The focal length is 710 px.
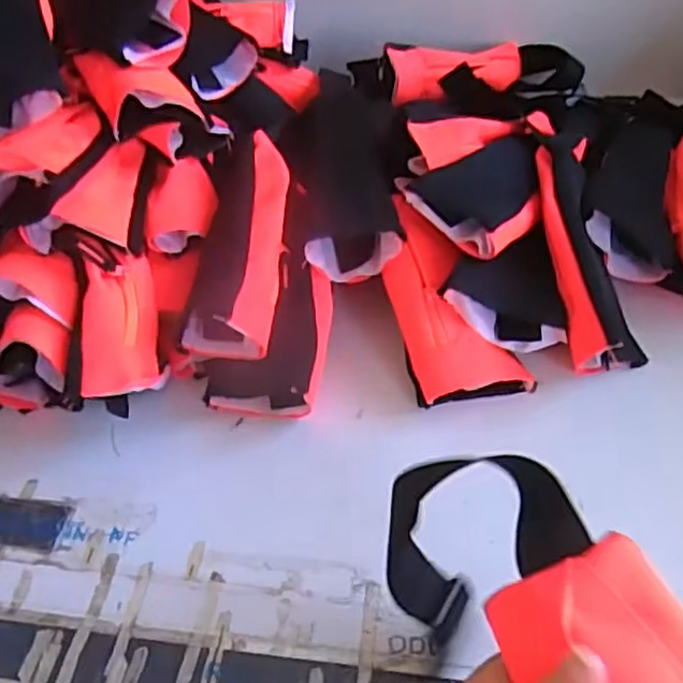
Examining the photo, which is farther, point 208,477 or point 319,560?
point 208,477

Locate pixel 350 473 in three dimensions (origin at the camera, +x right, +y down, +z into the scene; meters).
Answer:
(0.008, 0.109, 0.590)

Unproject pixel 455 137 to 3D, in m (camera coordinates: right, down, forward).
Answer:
(0.110, -0.195, 0.682)

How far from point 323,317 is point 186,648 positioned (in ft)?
0.939

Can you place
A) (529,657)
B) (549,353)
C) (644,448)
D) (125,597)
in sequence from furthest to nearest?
(549,353)
(644,448)
(125,597)
(529,657)

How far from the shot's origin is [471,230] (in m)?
0.625

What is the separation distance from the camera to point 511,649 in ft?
1.053

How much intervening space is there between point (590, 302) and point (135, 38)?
0.443m

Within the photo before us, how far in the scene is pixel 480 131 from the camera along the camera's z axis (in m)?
0.698

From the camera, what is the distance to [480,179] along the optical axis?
2.160 ft

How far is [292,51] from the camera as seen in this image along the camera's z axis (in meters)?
0.817

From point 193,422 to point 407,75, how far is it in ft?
1.595

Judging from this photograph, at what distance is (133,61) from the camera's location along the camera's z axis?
0.600 m

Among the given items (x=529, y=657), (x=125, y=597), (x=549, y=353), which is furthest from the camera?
(x=549, y=353)

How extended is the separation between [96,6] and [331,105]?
9.16 inches

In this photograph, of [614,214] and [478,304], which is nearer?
[478,304]

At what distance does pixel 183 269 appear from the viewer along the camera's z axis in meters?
0.655

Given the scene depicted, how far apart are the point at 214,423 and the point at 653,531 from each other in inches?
14.29

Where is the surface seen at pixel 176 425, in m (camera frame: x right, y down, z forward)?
(-0.143, 0.073, 0.619)

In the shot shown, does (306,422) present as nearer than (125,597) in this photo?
No

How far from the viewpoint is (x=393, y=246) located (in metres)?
0.635

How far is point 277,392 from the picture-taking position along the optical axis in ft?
2.064

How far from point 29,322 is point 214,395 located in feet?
0.528
